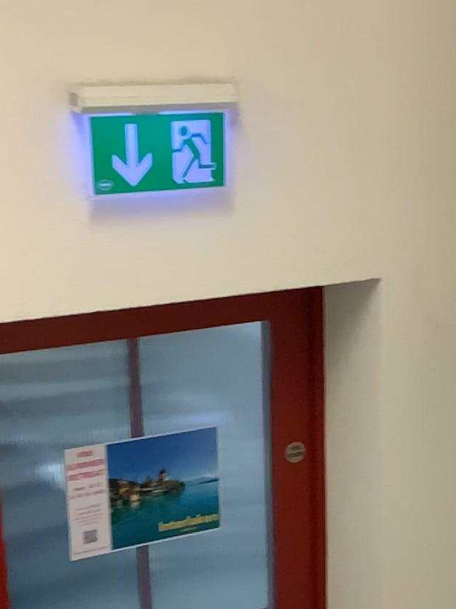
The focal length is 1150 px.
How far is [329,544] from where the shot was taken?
3.02 m

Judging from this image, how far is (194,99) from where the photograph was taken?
2.44 meters

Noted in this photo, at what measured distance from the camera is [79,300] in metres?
2.43

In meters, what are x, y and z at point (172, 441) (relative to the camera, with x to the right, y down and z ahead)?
(-0.15, 0.36, 3.00)

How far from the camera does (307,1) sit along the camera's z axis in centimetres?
254

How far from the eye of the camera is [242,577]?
10.3 ft

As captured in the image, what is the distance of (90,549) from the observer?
9.48 ft

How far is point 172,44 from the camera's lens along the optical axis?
244 centimetres

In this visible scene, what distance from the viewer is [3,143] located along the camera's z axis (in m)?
2.32

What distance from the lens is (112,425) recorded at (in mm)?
2951

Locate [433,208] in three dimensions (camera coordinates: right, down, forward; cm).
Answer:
(49, -23, 277)

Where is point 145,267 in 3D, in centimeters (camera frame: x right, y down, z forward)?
(-18, -8, 249)
